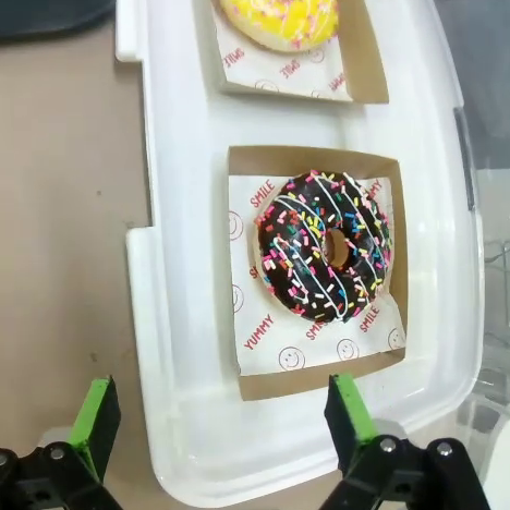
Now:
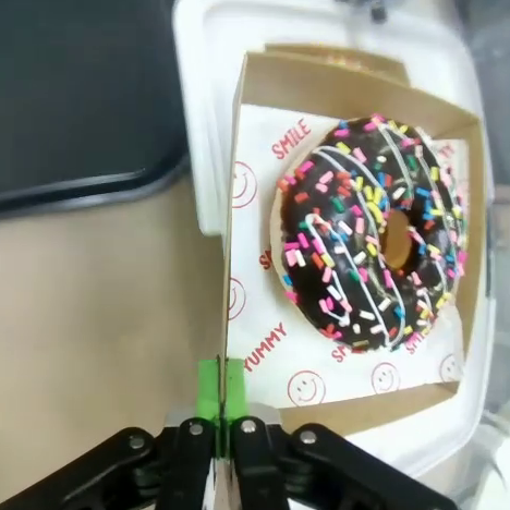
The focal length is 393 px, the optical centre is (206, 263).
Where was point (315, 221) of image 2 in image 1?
moved
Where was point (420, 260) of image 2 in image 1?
moved
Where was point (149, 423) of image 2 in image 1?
[40, 299]
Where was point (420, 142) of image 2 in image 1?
moved
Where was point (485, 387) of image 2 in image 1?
[481, 328]
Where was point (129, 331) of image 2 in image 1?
[27, 173]
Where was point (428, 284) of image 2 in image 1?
moved
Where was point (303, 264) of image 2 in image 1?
moved
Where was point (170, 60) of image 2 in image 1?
out of view
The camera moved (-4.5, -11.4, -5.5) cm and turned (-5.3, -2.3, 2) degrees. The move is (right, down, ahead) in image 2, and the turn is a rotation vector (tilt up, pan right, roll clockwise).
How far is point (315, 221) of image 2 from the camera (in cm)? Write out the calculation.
Match in image 1: it moved, so can't triangulate
Depth by eye ~ 12.7 cm
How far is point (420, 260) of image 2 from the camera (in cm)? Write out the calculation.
Match in image 1: it moved, so can't triangulate
Depth by eye ~ 13.8 cm
